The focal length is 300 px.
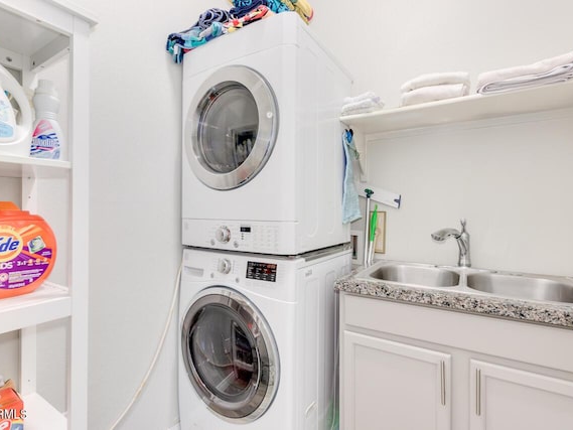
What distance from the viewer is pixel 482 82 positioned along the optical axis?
136 centimetres

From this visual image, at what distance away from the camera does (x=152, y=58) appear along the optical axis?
60.0 inches

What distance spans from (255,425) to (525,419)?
1.02m

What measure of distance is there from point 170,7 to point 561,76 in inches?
72.5

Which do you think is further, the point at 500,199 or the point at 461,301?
the point at 500,199

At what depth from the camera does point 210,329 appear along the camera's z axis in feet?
5.07

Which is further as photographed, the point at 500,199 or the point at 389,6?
the point at 389,6

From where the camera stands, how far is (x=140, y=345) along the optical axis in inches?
58.1

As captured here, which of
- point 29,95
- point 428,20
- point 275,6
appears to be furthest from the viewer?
point 428,20

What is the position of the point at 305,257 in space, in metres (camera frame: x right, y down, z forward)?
(0.08, 0.19, 1.38)

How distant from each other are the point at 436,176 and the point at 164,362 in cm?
185

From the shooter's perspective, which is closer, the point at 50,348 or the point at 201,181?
the point at 50,348

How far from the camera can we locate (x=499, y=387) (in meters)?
1.11

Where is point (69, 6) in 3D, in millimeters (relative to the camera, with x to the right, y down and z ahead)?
(-579, -556, 790)

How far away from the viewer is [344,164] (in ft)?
5.76

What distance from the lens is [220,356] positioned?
5.06 feet

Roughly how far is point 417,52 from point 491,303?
153 centimetres

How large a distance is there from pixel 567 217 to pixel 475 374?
0.96 meters

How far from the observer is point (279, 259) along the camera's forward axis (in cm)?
131

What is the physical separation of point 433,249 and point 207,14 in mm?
1799

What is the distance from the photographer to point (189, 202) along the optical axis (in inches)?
62.7

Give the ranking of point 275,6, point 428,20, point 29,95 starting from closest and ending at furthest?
point 29,95
point 275,6
point 428,20

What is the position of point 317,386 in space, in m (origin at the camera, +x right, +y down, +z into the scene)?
(0.15, 0.81, 1.44)
